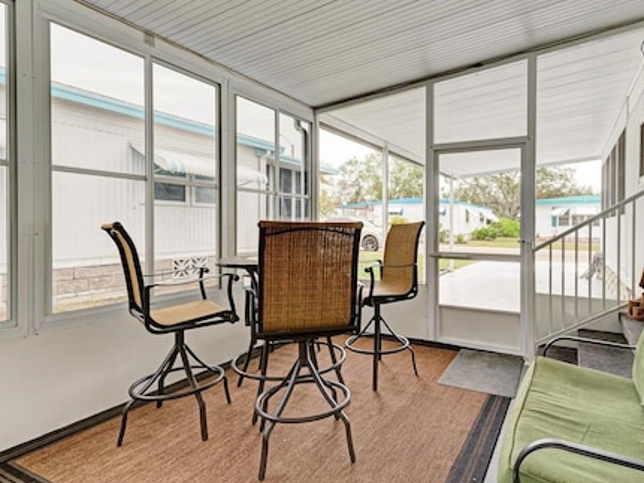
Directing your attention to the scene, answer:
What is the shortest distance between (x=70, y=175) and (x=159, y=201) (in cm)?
60

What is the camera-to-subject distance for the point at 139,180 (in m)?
3.12

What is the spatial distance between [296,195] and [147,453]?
2.80m

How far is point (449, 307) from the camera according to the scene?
4026 millimetres

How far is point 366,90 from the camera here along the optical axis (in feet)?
14.2

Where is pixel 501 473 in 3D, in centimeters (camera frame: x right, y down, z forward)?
(59, 75, 129)

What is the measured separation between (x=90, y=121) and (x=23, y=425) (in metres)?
1.81

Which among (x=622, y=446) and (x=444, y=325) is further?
(x=444, y=325)

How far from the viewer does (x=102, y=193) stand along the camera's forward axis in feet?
9.63

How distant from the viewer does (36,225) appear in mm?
2603

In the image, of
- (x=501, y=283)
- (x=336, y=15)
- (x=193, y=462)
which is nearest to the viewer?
(x=193, y=462)

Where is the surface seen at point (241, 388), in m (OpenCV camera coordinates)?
(-0.57, 1.09, 3.24)

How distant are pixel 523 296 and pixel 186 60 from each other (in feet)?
11.5

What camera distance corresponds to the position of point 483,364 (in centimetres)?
349

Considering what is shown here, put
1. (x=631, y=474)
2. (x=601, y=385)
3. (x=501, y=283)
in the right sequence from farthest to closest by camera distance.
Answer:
(x=501, y=283) → (x=601, y=385) → (x=631, y=474)

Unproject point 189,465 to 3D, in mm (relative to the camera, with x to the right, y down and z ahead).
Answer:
(-652, 1137, 2269)

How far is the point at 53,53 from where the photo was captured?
2.65m

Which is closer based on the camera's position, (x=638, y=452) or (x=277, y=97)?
(x=638, y=452)

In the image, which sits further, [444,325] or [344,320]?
[444,325]

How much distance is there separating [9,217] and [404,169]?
330 cm

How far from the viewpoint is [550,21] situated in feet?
9.61

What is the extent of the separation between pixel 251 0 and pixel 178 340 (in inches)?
85.7

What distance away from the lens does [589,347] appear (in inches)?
110
